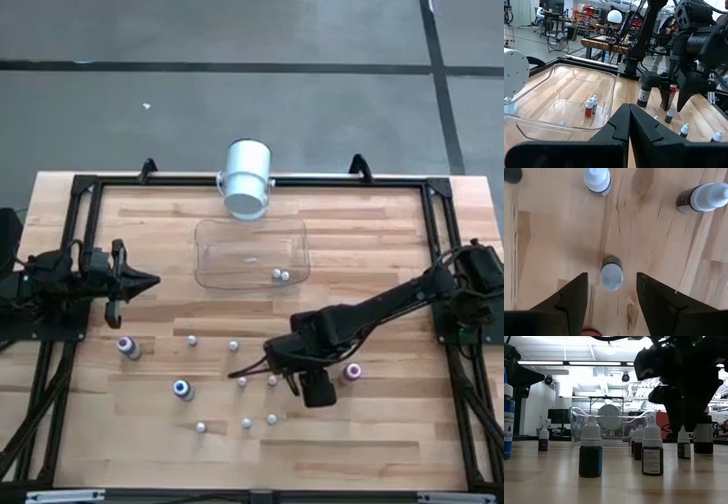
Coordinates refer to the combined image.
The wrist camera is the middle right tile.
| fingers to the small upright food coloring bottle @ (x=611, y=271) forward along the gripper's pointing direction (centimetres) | 0.7 |
